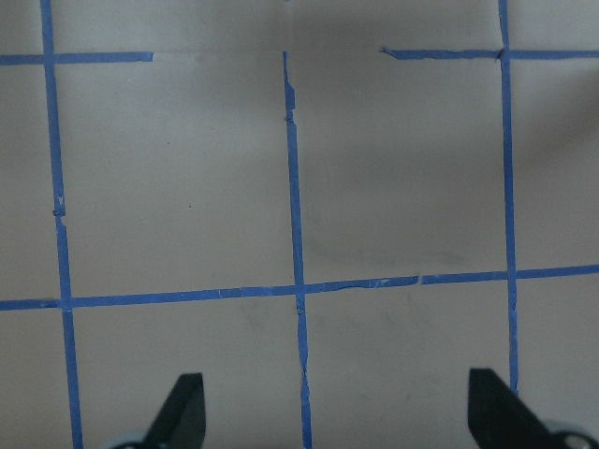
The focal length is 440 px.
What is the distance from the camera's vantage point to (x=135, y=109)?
0.44 m

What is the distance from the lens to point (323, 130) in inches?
18.11

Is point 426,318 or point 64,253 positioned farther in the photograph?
point 426,318

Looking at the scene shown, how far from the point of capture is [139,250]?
448 millimetres

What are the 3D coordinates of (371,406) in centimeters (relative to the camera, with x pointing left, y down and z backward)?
(-7.6, 20.0, -47.7)

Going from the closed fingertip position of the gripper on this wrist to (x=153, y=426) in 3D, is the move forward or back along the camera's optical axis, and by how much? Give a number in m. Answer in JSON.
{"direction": "back", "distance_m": 0.047}

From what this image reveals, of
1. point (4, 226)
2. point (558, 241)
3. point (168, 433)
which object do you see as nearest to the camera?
point (168, 433)

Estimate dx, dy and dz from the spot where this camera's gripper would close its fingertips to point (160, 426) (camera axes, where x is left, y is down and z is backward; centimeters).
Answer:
(4.8, -0.5, 4.7)

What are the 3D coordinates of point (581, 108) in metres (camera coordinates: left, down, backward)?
(-0.314, -0.130, -0.486)

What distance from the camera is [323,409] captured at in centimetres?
47.2

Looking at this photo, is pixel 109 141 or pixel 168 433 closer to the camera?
pixel 168 433

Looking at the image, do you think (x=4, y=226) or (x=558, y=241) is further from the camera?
(x=558, y=241)

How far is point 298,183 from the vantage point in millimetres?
460

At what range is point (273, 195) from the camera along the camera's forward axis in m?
0.46

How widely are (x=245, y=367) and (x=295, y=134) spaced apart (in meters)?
0.25

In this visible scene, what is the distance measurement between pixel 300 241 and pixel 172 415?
0.35 metres

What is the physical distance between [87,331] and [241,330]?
0.16 metres

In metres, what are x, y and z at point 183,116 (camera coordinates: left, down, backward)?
(0.121, -0.111, -0.447)

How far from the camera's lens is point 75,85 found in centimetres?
43.5

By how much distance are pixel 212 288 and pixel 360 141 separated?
0.22 metres

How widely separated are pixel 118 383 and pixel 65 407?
0.195ft

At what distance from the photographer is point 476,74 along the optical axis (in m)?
0.47

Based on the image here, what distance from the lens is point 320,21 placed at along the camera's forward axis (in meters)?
0.46

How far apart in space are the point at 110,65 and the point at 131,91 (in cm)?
3.3

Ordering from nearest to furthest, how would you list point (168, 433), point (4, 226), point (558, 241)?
1. point (168, 433)
2. point (4, 226)
3. point (558, 241)

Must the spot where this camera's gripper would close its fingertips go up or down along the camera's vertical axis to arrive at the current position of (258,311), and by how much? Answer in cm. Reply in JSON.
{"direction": "down", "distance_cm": 3.4}

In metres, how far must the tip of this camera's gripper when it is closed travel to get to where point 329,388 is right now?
0.34
